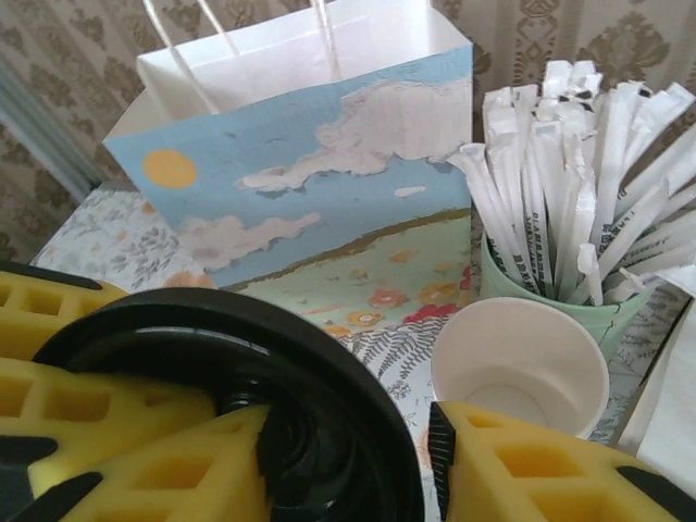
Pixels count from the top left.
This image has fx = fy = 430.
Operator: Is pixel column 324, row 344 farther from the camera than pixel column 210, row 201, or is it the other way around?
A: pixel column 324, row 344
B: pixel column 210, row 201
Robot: B
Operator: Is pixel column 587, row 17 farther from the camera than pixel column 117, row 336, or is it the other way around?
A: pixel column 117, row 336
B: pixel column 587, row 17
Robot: B
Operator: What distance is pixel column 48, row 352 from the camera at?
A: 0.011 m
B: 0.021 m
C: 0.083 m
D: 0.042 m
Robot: C
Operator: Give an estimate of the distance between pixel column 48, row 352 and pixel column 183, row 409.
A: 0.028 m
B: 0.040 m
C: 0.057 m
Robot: A
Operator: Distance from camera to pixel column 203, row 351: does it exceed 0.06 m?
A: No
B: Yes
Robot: B
